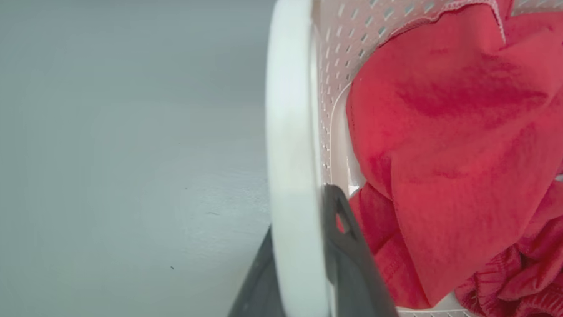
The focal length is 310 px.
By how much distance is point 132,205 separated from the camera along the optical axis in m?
0.23

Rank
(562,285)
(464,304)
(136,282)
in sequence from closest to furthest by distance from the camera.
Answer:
(562,285) < (464,304) < (136,282)

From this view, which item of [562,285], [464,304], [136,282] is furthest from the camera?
[136,282]

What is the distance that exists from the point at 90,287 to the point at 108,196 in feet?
0.22

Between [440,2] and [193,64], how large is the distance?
6.90 inches

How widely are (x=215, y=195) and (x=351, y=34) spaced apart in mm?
145

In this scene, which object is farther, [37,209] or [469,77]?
[37,209]

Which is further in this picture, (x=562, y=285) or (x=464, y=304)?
(x=464, y=304)

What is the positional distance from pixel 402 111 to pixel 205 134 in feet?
0.47

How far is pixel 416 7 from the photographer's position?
0.17m

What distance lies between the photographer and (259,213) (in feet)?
0.75

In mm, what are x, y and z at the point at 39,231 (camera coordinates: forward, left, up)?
(233, 180, -55)

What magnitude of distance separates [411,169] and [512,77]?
64 millimetres

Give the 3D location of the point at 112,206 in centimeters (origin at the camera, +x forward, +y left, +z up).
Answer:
(23.4, 12.6, -3.6)

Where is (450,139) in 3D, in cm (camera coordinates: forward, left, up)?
(15.3, -8.9, 1.0)

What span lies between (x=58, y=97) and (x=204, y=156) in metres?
0.12

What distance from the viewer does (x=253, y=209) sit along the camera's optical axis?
0.755 feet

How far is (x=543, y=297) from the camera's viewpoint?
0.13m

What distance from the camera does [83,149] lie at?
0.788 ft

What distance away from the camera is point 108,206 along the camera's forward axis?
234 millimetres

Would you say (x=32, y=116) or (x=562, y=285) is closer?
(x=562, y=285)

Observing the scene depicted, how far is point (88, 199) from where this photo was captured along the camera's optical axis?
0.23 metres

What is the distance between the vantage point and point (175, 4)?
252 mm
